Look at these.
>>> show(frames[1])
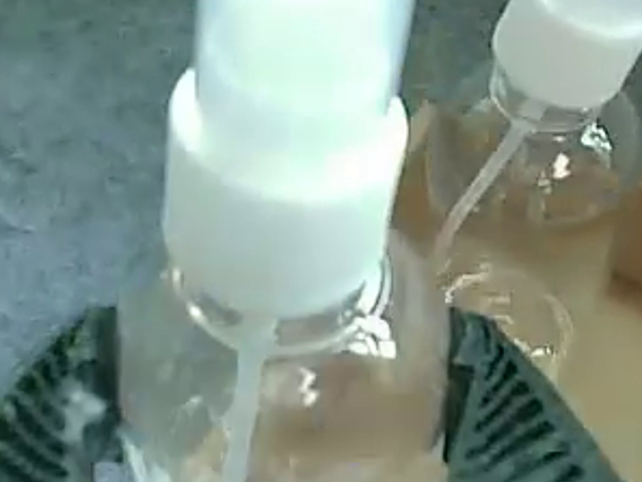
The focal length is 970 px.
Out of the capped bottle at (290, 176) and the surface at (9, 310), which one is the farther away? the surface at (9, 310)
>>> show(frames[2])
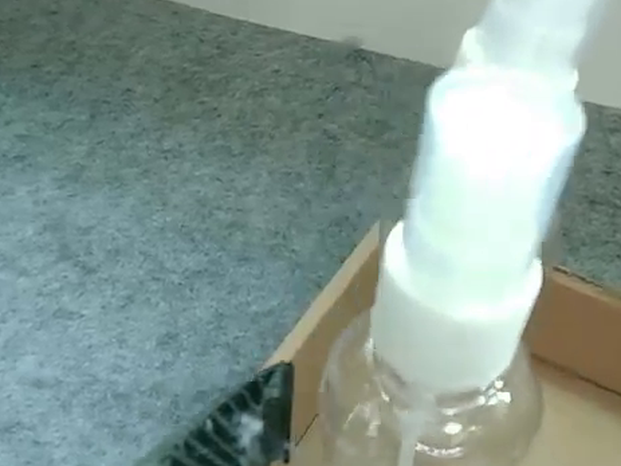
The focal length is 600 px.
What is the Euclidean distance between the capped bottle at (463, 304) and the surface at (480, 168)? about 1.9 cm
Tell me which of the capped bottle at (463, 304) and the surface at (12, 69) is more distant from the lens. the surface at (12, 69)
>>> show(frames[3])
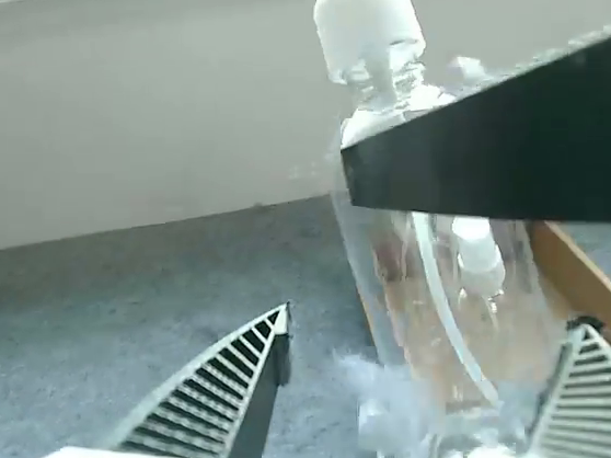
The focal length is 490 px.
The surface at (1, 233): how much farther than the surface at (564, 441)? about 47.3 cm
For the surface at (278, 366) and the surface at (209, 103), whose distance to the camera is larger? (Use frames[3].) the surface at (209, 103)
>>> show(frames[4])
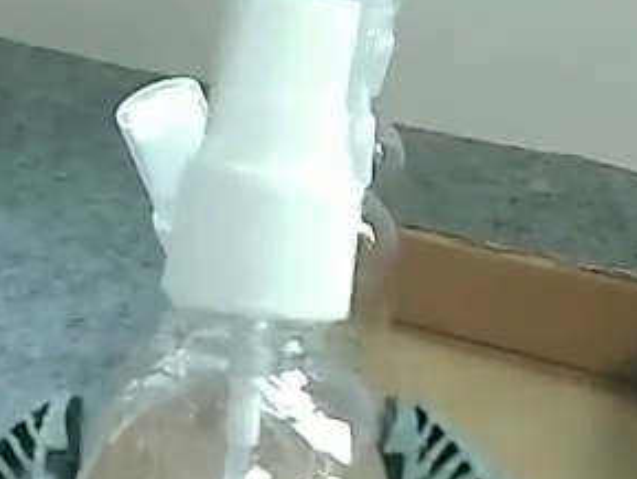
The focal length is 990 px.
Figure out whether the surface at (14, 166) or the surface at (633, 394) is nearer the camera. the surface at (633, 394)
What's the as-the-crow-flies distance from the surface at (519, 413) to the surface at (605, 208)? about 14.5 cm
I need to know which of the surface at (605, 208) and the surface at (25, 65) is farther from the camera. the surface at (25, 65)
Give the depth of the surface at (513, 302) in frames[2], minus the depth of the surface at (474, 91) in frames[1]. -10.6 cm
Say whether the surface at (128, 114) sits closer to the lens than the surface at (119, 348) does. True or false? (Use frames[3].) false
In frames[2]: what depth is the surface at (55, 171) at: about 29.3 cm
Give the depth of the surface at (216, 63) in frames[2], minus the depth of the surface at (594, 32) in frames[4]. -10.2 cm
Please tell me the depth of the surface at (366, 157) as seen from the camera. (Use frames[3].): about 9.9 cm
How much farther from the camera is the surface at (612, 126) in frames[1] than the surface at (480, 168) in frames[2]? 11.3 cm
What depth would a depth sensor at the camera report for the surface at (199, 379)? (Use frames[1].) about 11.2 cm
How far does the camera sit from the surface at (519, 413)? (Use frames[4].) about 33.1 cm
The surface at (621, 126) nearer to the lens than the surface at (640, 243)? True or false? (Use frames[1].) true
